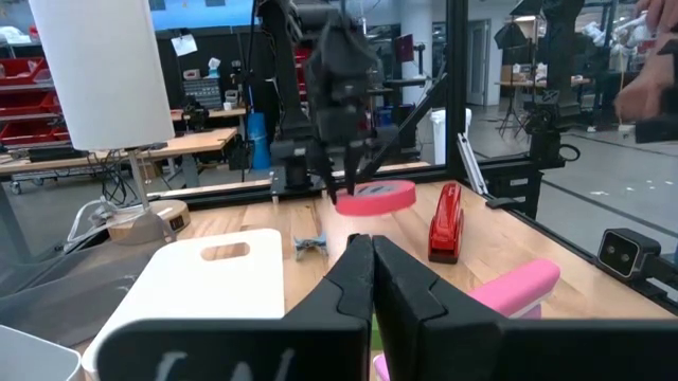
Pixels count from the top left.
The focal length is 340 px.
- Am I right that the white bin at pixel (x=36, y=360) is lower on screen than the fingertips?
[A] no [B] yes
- [B]
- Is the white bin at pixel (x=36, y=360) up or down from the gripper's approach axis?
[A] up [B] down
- [B]
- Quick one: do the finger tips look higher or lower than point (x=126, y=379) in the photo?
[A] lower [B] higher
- [B]
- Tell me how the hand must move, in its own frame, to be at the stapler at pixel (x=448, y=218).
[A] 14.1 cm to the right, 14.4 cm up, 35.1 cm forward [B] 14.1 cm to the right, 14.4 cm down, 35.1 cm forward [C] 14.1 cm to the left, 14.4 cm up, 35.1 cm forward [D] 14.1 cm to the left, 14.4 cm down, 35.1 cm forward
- [B]
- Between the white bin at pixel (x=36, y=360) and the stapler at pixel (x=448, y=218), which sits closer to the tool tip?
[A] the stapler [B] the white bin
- [B]
